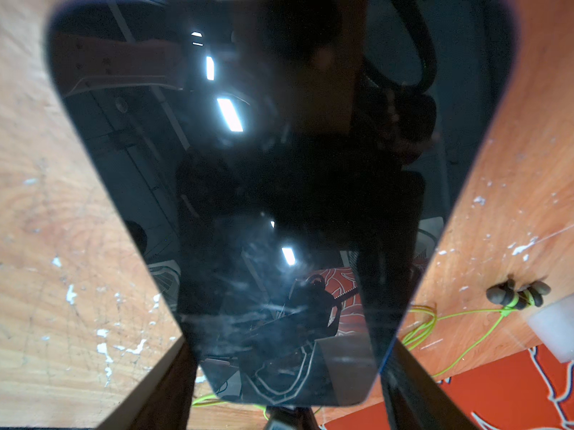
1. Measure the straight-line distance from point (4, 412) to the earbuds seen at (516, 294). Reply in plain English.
I get 36.0cm.
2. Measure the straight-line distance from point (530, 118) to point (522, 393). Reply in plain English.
I get 74.8cm.
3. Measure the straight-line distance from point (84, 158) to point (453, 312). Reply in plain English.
I get 26.9cm.
